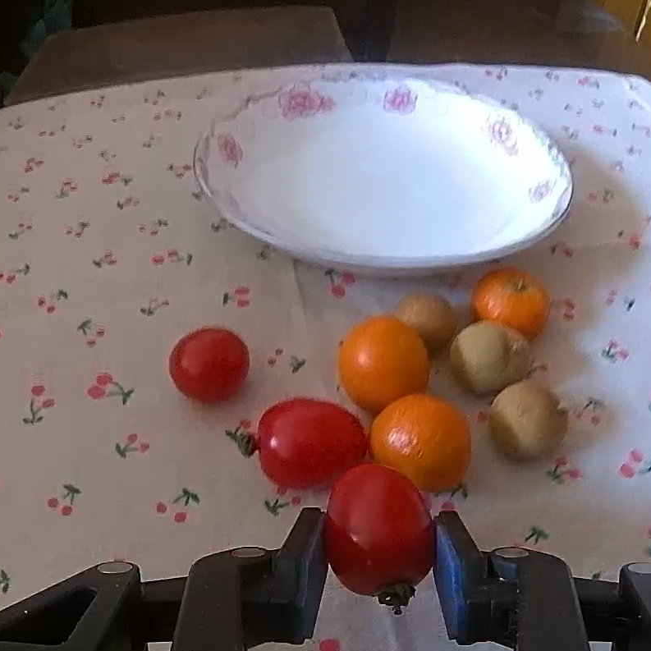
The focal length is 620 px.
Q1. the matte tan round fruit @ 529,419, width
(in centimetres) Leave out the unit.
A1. 3

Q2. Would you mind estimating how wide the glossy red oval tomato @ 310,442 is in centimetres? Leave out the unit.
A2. 3

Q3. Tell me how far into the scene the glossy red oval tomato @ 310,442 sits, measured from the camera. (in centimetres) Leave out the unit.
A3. 19

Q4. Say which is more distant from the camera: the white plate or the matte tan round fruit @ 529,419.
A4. white plate

